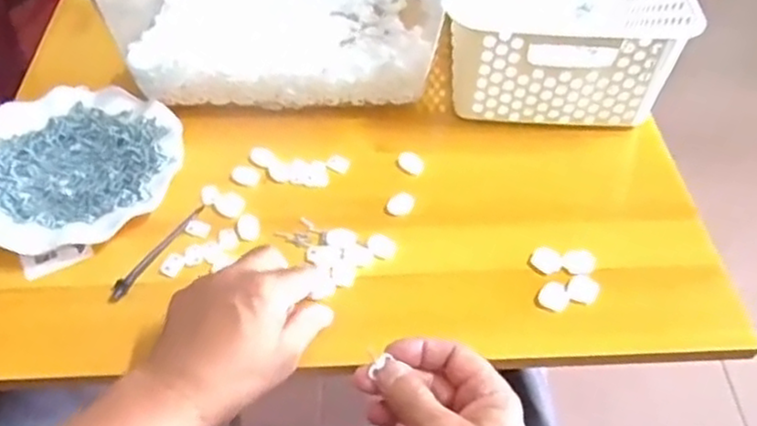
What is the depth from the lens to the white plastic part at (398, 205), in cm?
57.8
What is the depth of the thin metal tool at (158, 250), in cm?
54.2
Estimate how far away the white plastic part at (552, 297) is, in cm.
51.4
